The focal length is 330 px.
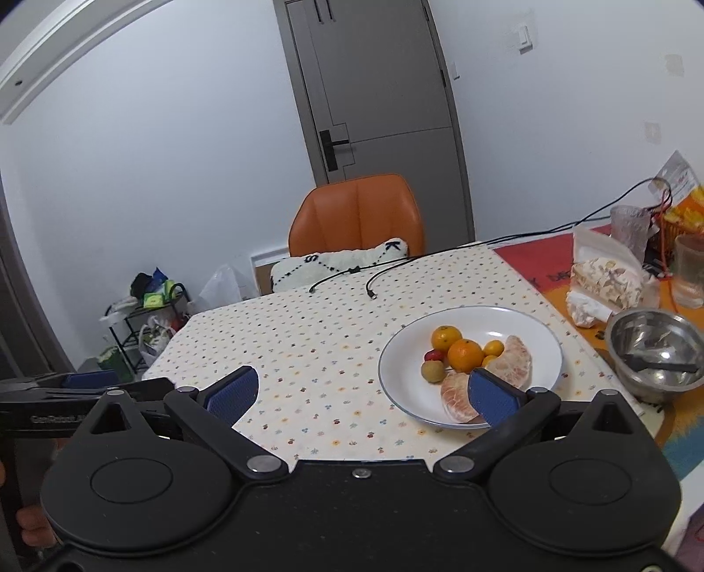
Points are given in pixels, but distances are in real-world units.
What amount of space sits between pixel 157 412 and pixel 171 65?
2214mm

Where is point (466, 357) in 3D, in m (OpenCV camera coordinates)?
(0.117, 0.076, 0.352)

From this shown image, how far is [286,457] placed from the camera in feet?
1.03

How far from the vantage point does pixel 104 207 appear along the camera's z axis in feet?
5.48

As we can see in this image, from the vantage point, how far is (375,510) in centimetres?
4.5

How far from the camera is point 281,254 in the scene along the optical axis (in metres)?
1.93

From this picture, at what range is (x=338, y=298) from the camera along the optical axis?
64.2 cm

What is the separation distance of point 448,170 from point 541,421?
1.99 meters

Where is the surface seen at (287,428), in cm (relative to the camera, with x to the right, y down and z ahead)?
(-8.7, 16.2, 35.5)

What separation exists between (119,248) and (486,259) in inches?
88.92

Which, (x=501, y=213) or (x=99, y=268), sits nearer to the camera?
(x=501, y=213)

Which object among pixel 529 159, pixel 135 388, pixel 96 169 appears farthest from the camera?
pixel 96 169

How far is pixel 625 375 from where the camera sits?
24.6 cm

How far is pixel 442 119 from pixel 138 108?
1897 millimetres

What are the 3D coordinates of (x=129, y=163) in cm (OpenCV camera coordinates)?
(-148.4, -81.0, 159.5)

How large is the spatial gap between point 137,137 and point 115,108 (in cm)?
31.6

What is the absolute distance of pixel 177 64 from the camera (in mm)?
1397

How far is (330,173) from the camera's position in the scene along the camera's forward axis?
5.896 feet

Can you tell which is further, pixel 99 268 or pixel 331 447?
pixel 99 268

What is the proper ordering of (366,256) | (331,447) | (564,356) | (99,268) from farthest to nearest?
(99,268), (366,256), (564,356), (331,447)

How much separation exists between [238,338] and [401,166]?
154.9 centimetres

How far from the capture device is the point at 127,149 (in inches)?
61.28

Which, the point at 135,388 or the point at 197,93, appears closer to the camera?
the point at 135,388
